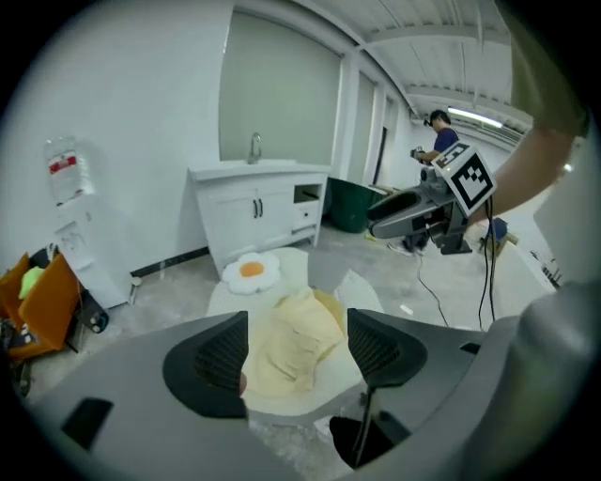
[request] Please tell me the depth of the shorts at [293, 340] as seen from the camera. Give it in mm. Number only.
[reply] 470
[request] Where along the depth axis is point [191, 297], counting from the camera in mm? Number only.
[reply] 837
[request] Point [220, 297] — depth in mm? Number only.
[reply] 638
